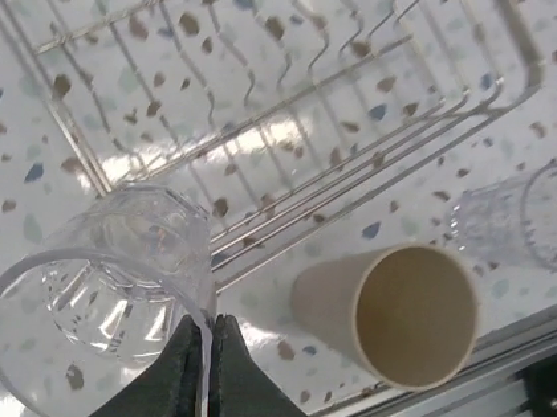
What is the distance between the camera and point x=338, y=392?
42.3 centimeters
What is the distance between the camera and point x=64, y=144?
36.6 centimeters
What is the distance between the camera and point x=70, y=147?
36.7 centimeters
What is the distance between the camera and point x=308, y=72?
43.8 centimeters
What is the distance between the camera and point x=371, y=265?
29.8 centimeters
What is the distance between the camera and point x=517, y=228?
46.8 centimeters
